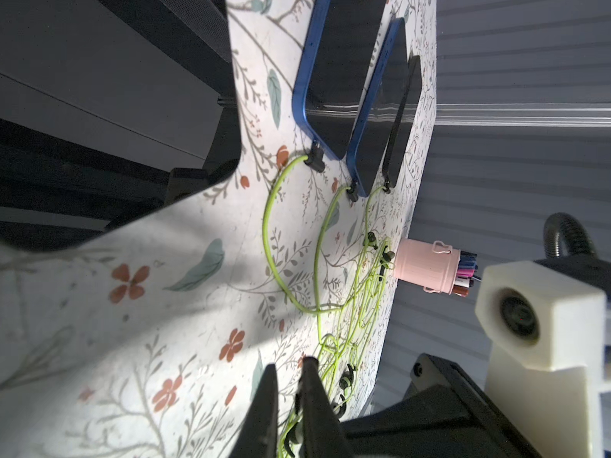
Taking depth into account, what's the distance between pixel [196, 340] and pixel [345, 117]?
around 152 mm
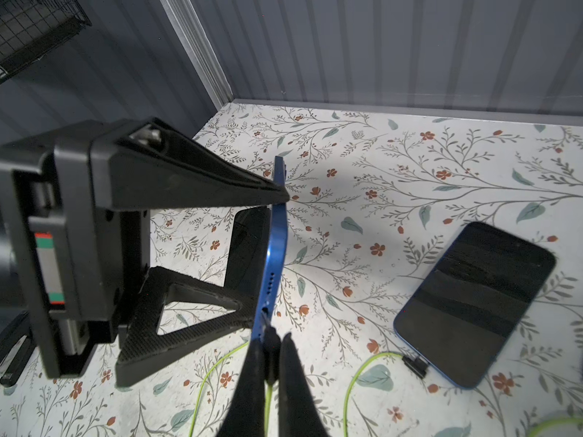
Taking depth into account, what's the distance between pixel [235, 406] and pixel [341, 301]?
around 228 mm
